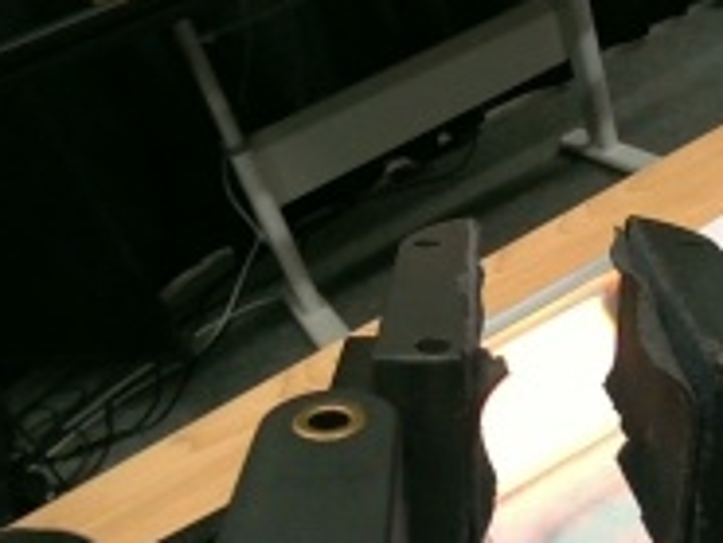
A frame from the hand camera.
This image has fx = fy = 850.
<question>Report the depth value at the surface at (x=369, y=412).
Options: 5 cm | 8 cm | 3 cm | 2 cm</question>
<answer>8 cm</answer>
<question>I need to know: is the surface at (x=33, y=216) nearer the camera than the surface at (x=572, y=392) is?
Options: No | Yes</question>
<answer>No</answer>
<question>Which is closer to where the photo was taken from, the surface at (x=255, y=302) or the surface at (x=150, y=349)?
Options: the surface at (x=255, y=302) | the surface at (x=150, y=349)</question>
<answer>the surface at (x=150, y=349)</answer>
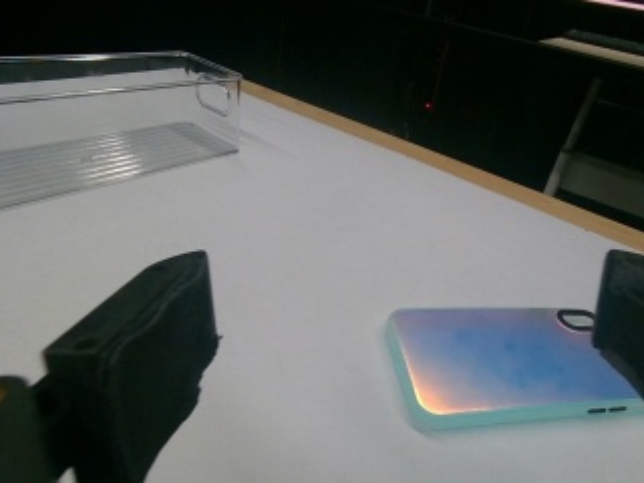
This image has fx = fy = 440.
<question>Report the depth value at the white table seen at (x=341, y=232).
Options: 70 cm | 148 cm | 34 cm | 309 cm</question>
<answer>34 cm</answer>
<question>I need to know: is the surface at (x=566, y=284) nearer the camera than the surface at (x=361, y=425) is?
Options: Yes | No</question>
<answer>No</answer>
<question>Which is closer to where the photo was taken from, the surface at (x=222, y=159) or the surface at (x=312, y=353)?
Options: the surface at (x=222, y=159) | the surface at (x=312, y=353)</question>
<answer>the surface at (x=312, y=353)</answer>
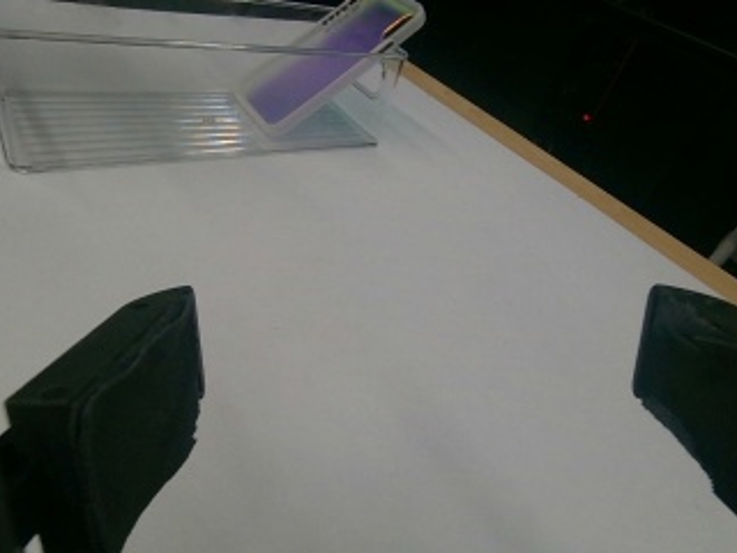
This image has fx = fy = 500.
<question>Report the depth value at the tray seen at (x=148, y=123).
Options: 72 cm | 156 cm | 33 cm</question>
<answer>33 cm</answer>
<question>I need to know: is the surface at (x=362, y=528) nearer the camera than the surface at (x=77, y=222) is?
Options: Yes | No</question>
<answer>Yes</answer>
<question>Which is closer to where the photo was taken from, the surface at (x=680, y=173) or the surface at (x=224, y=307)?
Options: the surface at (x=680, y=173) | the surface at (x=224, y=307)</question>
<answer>the surface at (x=224, y=307)</answer>
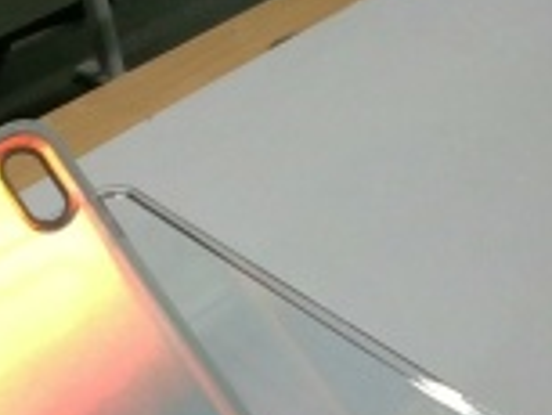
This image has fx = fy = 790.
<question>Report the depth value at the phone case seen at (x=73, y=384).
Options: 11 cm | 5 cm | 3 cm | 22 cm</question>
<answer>22 cm</answer>
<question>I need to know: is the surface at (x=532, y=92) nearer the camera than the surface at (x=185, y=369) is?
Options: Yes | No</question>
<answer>No</answer>
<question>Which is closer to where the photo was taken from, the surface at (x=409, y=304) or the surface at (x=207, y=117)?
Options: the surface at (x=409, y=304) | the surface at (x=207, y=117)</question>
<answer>the surface at (x=409, y=304)</answer>
